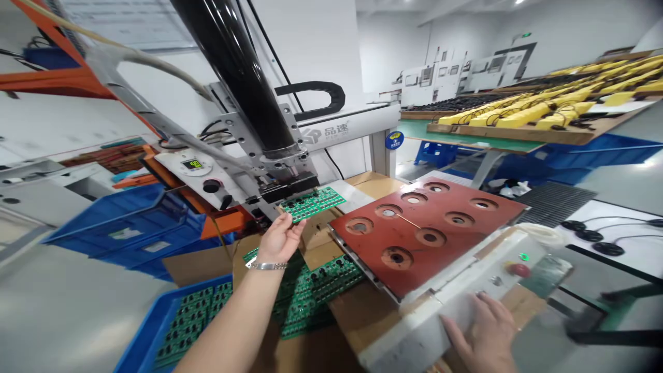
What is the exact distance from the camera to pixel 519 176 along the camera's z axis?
150.5cm

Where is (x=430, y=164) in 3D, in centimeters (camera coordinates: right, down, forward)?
(126.4, -40.5, 213.3)

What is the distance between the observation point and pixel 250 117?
0.727 feet

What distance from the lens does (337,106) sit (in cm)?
44.7

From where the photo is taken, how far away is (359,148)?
29.06 inches

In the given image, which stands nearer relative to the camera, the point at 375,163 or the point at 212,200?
the point at 212,200

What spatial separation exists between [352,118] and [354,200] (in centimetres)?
32.1

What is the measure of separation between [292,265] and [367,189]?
1.349 feet

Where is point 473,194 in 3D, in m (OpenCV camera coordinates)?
(0.320, 0.021, 0.373)

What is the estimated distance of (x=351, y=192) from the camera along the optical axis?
590mm

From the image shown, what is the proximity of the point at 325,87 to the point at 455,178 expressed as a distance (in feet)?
5.091

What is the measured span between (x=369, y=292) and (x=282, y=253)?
200 mm

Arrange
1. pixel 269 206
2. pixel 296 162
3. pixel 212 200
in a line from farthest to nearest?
pixel 269 206 > pixel 212 200 > pixel 296 162

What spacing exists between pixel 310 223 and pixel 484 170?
1.172 meters

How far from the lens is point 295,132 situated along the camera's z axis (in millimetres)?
302

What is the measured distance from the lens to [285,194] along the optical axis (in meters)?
0.315

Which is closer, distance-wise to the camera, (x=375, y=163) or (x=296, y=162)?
(x=296, y=162)

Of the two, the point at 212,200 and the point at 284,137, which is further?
the point at 212,200

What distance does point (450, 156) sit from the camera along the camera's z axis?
2.014 m

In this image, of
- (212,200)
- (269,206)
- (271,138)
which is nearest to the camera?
(271,138)

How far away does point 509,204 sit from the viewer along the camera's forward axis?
1.078 feet

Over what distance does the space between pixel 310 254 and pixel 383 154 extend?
1.672 feet

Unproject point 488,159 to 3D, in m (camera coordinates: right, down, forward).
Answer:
(0.898, -0.214, 0.938)
